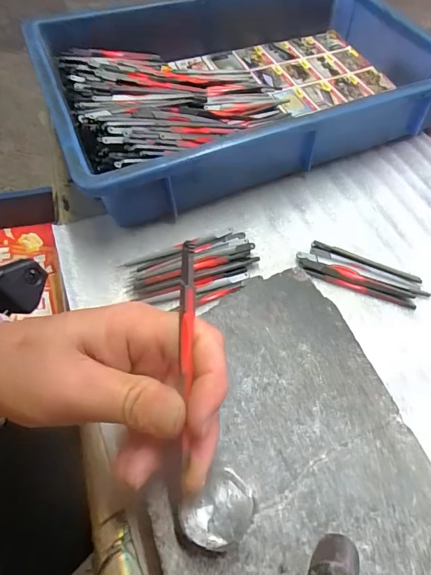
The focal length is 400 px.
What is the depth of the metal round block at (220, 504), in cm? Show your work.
Edges: (246, 483), (190, 544)
Physical size ≈ 4.1 cm
Apparent size = √((246 - 190)² + (544 - 483)²) = 83 px
Depth = focal length · physical size / apparent size = 400 · 4.1 / 83 = 19.8 cm
